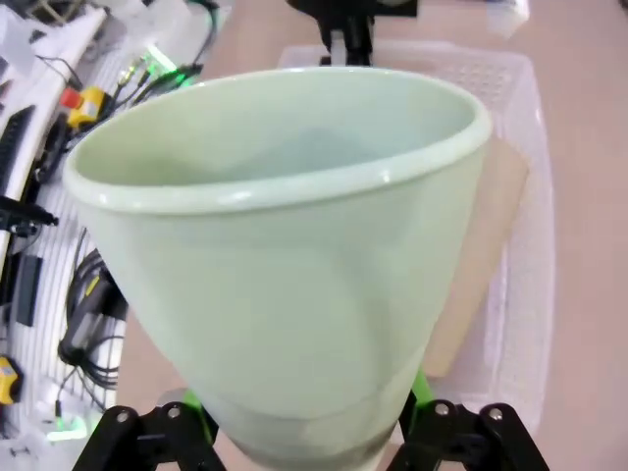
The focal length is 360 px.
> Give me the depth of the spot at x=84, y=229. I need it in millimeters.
570 millimeters
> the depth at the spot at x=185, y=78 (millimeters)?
565 millimeters
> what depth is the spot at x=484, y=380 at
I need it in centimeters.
24.6 centimeters
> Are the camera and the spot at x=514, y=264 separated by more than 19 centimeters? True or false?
true
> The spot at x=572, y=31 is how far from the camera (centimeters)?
29.6 centimeters
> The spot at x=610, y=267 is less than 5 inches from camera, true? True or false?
false
